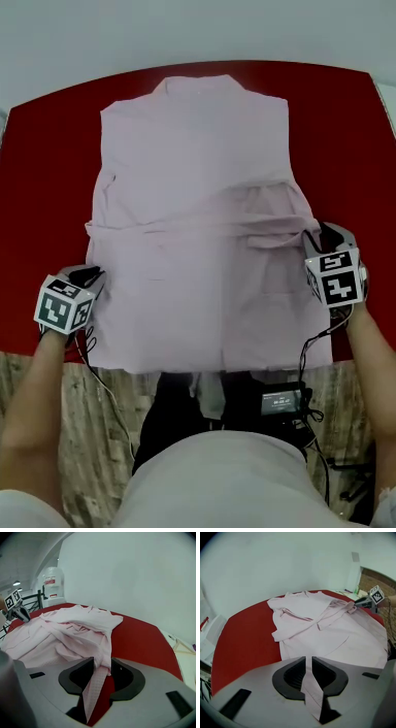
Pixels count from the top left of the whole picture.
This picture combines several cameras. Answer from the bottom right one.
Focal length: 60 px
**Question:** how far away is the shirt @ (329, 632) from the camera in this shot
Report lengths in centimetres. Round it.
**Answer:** 16 centimetres.

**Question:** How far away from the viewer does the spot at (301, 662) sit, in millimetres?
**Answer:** 87 millimetres.

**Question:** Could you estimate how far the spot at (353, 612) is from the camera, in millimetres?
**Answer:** 234 millimetres.

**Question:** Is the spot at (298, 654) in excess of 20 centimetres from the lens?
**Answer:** No.

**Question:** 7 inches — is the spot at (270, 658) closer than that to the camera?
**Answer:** Yes.

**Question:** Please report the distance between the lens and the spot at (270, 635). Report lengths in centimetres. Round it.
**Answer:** 18 centimetres.

